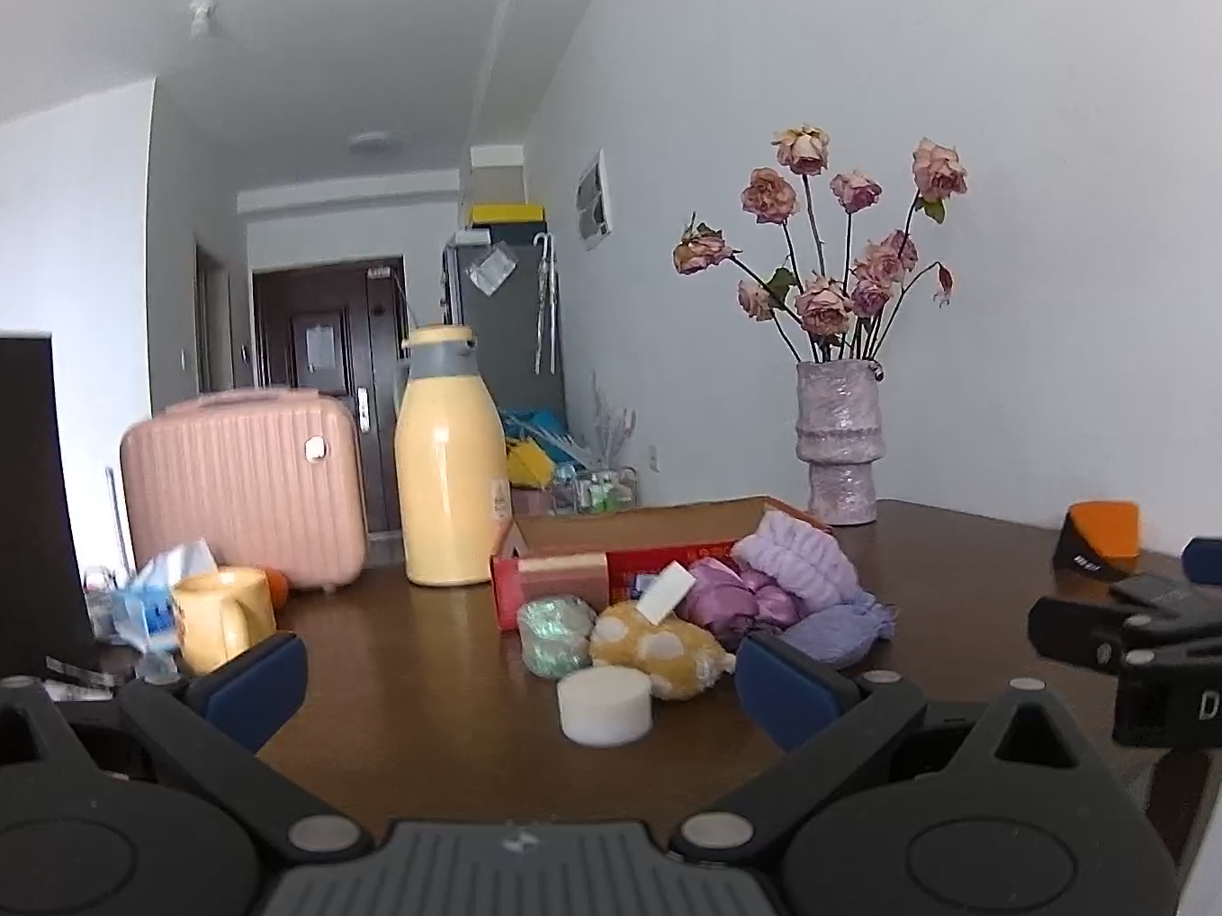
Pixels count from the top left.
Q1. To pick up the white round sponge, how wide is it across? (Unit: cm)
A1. Maybe 5.7cm.

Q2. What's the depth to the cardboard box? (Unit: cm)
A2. Depth: 52.7cm.

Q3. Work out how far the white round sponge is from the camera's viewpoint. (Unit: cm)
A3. Estimated at 39.2cm.

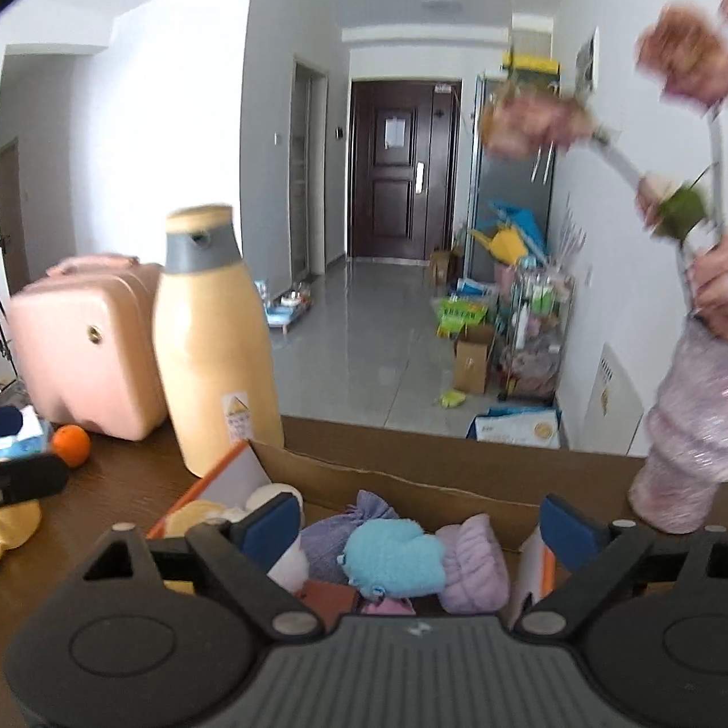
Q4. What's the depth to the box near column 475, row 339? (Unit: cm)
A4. Depth: 219.4cm.

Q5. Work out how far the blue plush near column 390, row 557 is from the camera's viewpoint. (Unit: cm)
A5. Estimated at 32.1cm.

